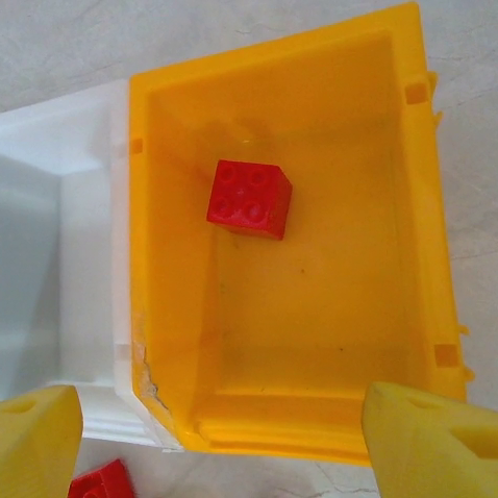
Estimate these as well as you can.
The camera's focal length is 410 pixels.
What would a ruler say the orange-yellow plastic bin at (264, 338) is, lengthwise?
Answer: Roughly 7.1 in.
